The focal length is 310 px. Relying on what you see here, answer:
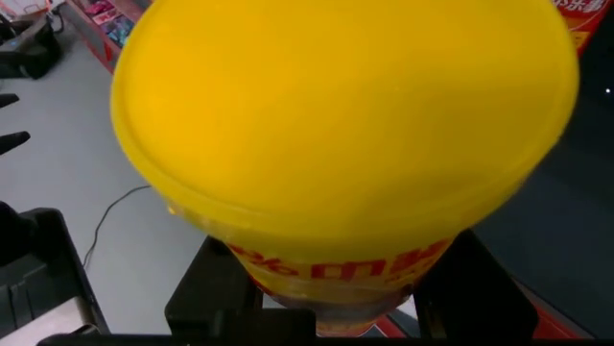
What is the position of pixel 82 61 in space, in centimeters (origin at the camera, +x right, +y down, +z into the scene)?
(-129.1, -63.9, 182.0)

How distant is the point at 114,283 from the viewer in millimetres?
1212

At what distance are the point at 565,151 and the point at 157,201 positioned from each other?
4.760 feet

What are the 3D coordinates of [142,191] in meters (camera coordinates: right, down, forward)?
(-0.757, 0.090, 1.461)

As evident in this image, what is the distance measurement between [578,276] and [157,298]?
1257 millimetres

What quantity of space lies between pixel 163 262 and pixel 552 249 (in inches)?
50.49

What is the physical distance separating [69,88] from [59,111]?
0.17 meters

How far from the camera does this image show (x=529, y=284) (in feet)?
0.86

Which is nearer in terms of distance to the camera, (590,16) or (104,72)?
(590,16)

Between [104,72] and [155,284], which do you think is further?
[104,72]

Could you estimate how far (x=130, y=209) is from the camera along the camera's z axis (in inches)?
55.23

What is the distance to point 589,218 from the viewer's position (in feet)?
0.97

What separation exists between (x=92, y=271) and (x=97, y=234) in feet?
0.53

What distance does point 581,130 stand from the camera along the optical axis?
0.36 metres

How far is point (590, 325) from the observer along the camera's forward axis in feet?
0.78

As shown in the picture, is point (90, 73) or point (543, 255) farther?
point (90, 73)

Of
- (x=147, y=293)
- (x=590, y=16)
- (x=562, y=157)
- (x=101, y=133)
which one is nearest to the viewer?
(x=590, y=16)

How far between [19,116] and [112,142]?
51.0 cm

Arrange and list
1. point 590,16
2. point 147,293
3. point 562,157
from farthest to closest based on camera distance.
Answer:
point 147,293 > point 562,157 > point 590,16

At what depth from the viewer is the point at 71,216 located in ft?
4.44

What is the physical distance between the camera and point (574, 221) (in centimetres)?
29.3

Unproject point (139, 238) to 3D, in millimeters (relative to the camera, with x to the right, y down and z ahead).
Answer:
(-695, 279, 1318)

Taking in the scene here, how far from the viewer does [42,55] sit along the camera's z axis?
173.9cm
